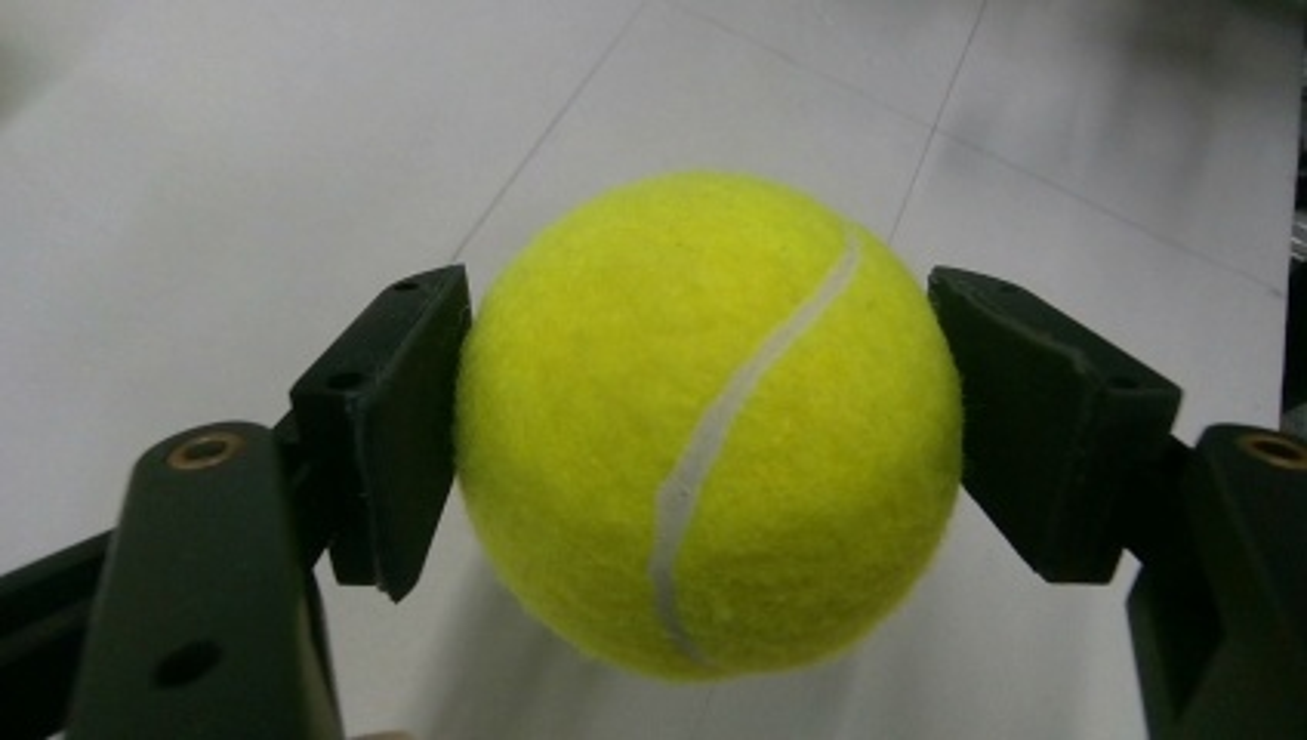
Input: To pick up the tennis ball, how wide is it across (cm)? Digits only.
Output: 6.7
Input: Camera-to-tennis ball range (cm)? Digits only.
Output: 7.4
